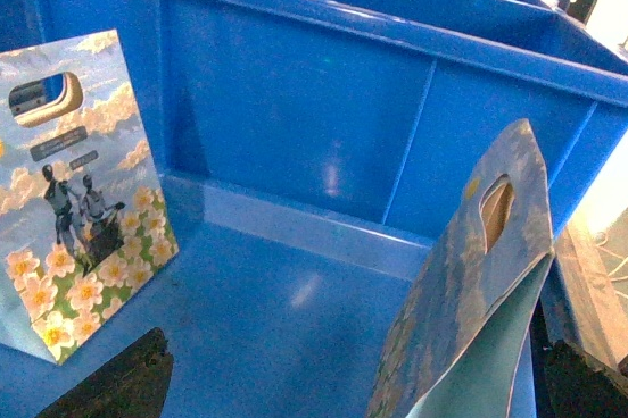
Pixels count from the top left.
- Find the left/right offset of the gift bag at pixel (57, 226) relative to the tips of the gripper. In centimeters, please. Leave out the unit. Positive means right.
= -15.1
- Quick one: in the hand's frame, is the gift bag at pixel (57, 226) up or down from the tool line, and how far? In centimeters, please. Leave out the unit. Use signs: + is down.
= 4.6
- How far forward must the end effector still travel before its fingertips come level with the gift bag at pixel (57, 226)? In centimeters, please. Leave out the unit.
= 13.7
